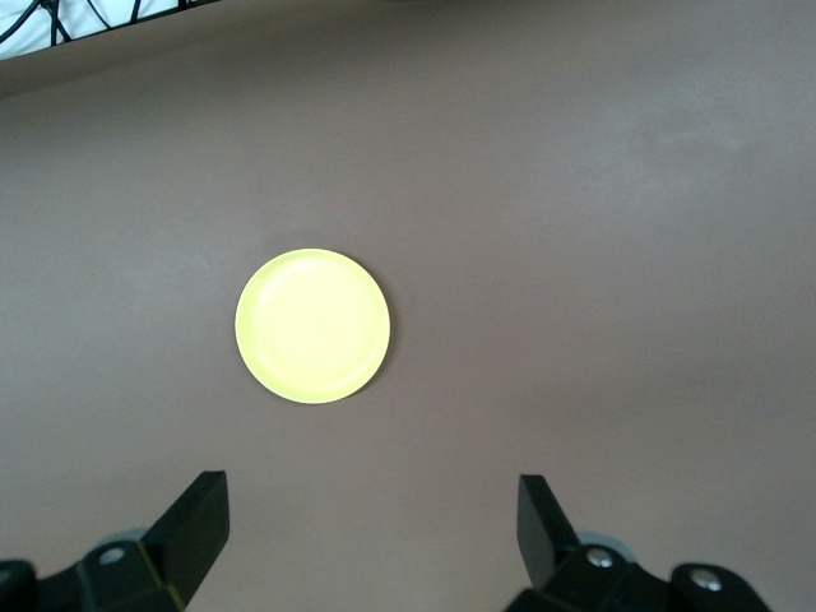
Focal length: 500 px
To get my fingers lined up with the yellow plate at pixel (313, 324), which way and how far do I move sideways? Roughly is fine. -> Left 10 cm.
Still short of the yellow plate at pixel (313, 324) after the jaws advance 30 cm straight ahead? Yes or no? -> Yes.
